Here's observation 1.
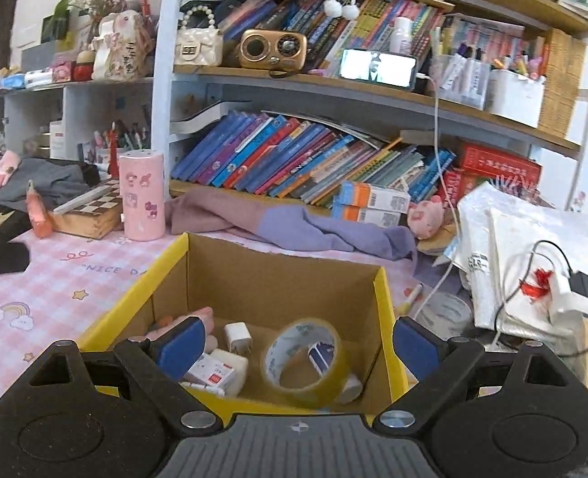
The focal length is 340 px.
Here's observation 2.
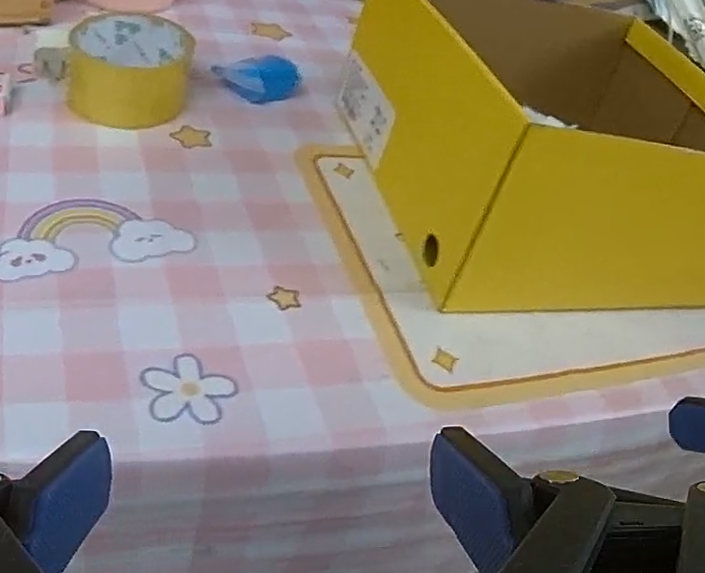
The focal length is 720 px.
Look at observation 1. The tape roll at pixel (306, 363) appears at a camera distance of 363 mm.
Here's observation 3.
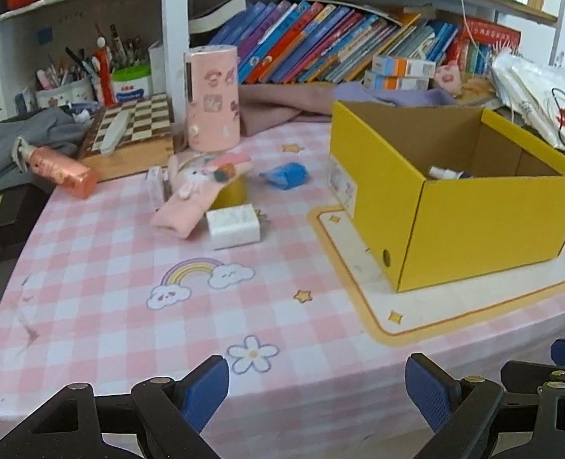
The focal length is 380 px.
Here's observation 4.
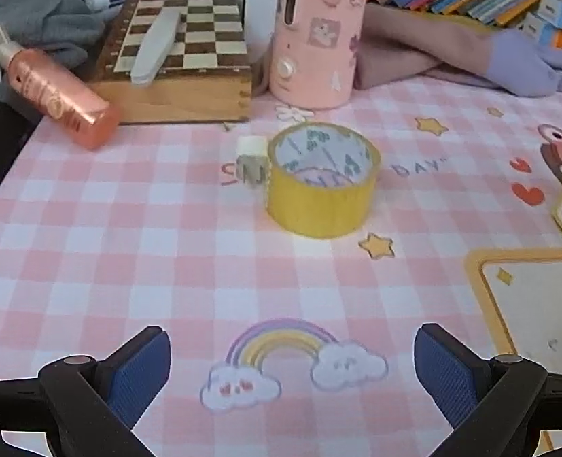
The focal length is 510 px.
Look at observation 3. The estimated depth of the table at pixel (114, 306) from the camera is 312 mm.
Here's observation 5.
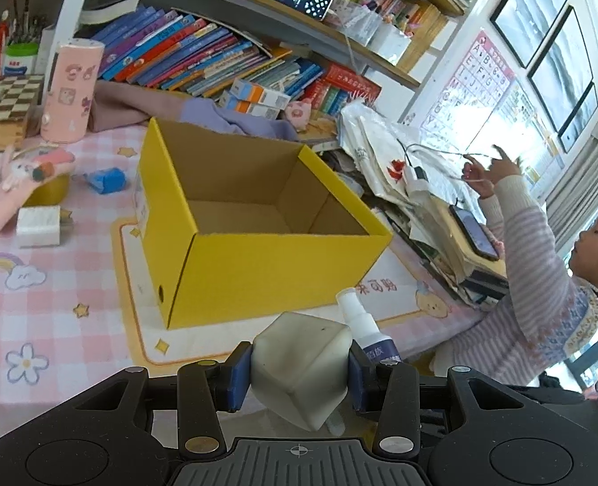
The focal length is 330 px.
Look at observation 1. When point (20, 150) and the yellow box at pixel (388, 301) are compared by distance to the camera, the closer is the yellow box at pixel (388, 301).
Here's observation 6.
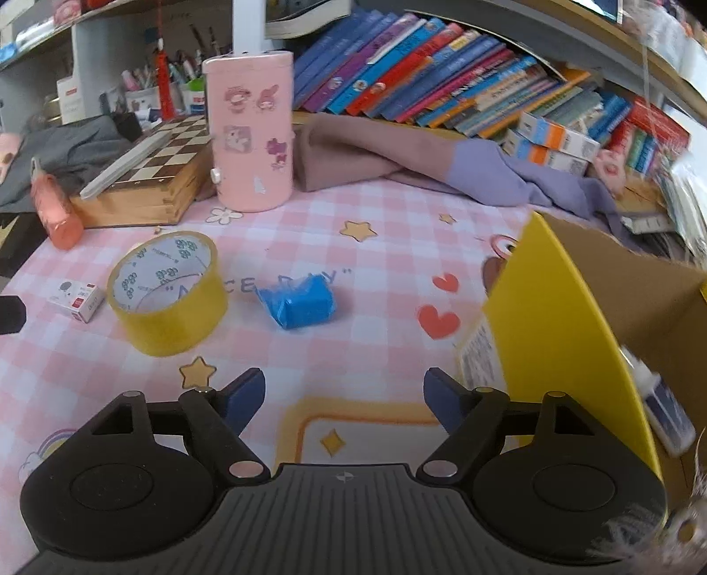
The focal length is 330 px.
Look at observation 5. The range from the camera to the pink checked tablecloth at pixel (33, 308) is 215 mm.
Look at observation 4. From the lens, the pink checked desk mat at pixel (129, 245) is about 322 mm away.
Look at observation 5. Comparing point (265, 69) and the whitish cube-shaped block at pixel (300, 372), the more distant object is point (265, 69).
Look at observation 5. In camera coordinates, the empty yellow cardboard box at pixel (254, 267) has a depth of 274 mm.
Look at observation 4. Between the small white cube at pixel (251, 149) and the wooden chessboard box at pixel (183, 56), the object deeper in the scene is the wooden chessboard box.
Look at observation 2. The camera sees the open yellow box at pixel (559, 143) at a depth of 298 mm.
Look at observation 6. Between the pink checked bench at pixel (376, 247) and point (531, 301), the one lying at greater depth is the pink checked bench at pixel (376, 247).
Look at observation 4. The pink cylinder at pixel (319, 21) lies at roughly 416 mm from the camera.
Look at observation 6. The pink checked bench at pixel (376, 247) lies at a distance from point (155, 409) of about 244 mm.
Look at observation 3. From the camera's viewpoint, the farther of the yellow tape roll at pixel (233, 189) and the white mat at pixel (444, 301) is the yellow tape roll.
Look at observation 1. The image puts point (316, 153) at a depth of 707 mm.
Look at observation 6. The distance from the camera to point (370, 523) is 43 mm.
